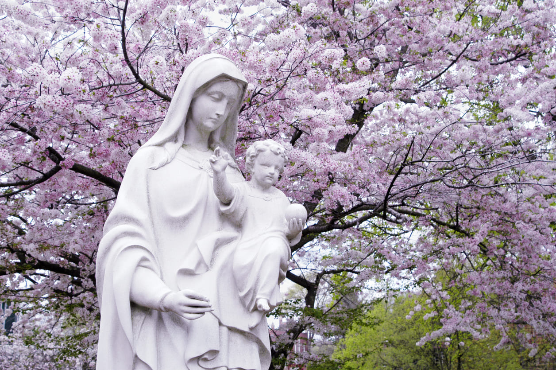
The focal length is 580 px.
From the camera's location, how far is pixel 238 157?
27.2ft

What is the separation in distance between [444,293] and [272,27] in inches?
286

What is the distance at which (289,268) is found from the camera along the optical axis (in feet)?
37.9

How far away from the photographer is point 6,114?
7.39 metres

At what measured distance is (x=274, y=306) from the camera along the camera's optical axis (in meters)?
3.17

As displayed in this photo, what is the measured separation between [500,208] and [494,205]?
12cm

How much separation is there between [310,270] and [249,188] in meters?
9.10

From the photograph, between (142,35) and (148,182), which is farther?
(142,35)

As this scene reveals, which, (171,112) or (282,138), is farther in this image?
(282,138)

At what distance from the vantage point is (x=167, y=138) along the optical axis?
3502mm

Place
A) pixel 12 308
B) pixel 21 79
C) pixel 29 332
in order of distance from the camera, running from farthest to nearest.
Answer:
pixel 29 332
pixel 12 308
pixel 21 79

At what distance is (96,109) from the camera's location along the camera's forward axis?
7996 mm

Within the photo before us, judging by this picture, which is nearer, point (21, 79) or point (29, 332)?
point (21, 79)

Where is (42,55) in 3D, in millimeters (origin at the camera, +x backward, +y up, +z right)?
(-9242, 2074, -3762)

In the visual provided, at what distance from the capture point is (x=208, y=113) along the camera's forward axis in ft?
11.6

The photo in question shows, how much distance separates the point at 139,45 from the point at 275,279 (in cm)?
571

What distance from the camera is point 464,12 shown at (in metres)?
11.8

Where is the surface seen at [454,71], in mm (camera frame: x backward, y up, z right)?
(-12117, 2385, 3698)

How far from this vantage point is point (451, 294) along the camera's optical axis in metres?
14.6

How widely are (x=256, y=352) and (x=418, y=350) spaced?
19557 millimetres

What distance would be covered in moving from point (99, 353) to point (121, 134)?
5.62 metres

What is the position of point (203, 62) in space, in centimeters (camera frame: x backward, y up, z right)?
(-350, 74, -45)

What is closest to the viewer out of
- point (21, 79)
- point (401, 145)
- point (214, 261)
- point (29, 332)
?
point (214, 261)
